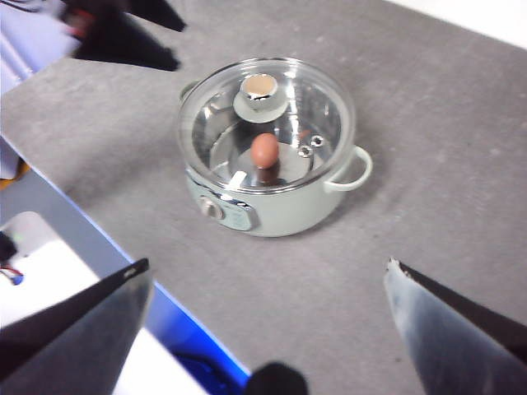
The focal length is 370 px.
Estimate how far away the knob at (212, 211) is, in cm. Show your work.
Actual size ≈ 3.9 cm
Endpoints: (199, 198), (220, 219)
Size in pixels = √((220 − 199)² + (219 − 198)²) = 30 px
Distance = focal length × actual size ÷ size in pixels = 370 × 3.9 ÷ 30 = 48.1 cm
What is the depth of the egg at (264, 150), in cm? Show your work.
Actual size ≈ 5.0 cm
Endpoints: (264, 133), (264, 168)
Size in pixels = 168 − 133 = 35 px
Distance = focal length × actual size ÷ size in pixels = 370 × 5.0 ÷ 35 = 52.9 cm
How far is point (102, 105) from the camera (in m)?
0.725
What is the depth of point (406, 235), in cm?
54.0
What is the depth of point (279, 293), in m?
0.508
